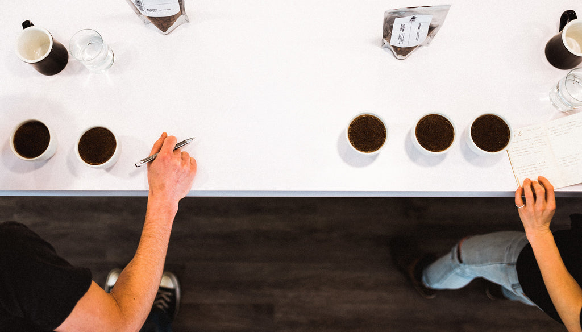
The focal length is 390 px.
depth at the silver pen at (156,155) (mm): 780
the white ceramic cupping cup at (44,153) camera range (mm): 764
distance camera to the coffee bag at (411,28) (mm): 772
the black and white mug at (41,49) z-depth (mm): 823
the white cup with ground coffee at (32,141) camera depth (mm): 780
